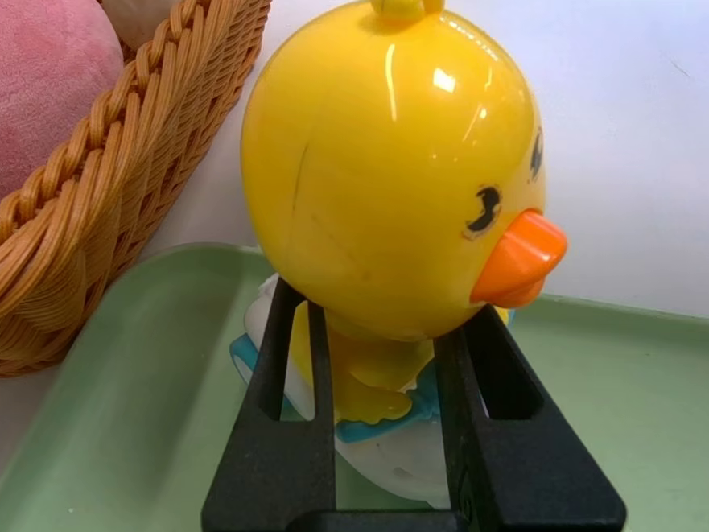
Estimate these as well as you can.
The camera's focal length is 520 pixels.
**Question:** Tell me how far into the scene the yellow duck toy at [384, 171] sits, measured from the camera. (Unit: inches)
**Answer:** 3.5

**Question:** Depth reading at the point at [221, 467], in inches?
**Answer:** 3.3

**Question:** The point at [438, 361] is how far from the camera, in inches?
**Answer:** 4.8

